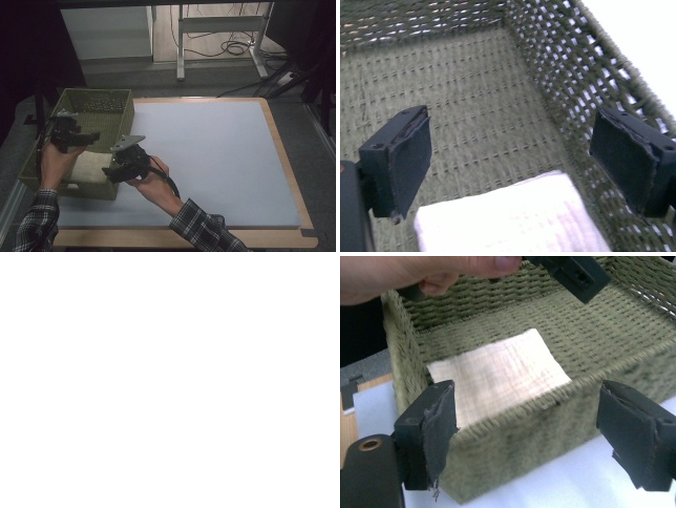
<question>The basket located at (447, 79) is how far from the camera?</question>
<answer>Around 263 millimetres.</answer>
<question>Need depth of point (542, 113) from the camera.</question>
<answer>Around 255 millimetres.</answer>
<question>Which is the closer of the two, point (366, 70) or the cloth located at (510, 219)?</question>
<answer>The cloth located at (510, 219).</answer>
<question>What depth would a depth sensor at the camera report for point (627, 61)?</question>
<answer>Around 144 millimetres.</answer>
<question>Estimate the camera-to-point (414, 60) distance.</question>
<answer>Around 270 millimetres.</answer>
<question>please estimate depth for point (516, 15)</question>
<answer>Around 273 millimetres.</answer>
